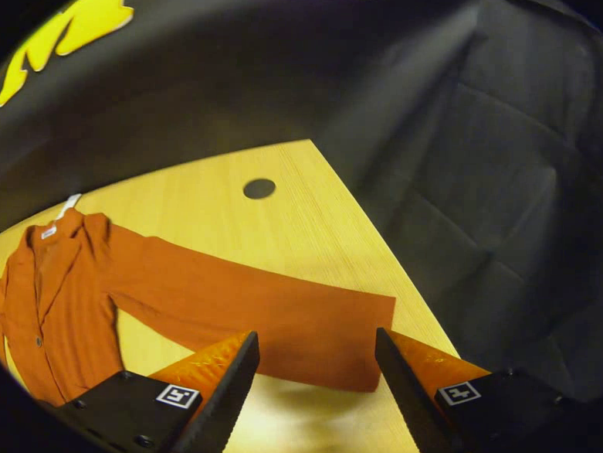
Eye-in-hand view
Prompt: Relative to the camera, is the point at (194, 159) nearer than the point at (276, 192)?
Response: nope

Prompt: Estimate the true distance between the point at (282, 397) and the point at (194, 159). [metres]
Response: 0.527 m

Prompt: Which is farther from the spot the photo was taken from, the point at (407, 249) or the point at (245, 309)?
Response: the point at (407, 249)

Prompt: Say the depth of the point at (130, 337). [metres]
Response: 0.214 m

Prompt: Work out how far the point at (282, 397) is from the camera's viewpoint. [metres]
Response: 0.187 m

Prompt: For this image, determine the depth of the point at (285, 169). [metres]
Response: 0.475 m

